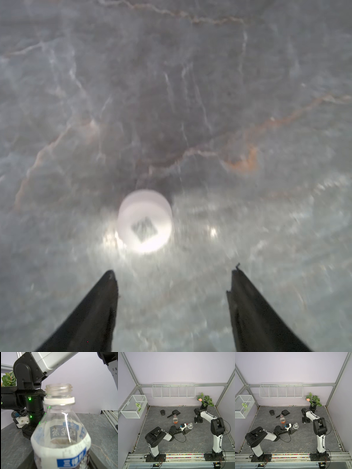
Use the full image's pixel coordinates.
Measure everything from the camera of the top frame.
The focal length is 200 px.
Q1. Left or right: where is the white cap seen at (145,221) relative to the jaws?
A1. left

